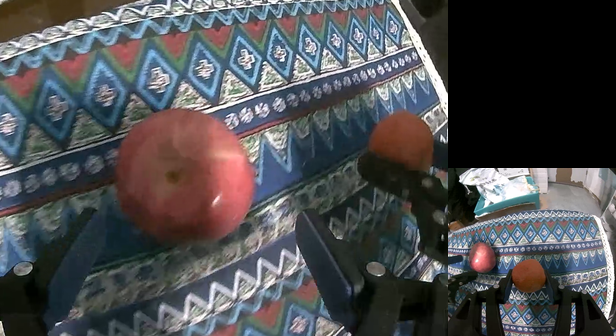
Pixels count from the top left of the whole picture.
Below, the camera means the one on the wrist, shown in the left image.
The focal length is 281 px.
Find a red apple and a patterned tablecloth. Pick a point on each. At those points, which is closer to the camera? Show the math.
Red apple: at (183, 173), depth ≈ 12.4 cm
Patterned tablecloth: at (245, 65), depth ≈ 21.1 cm
Depths: 12.4 < 21.1
Closer to the camera: red apple
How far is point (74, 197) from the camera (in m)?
0.16
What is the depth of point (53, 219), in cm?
15.3
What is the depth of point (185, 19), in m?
0.19
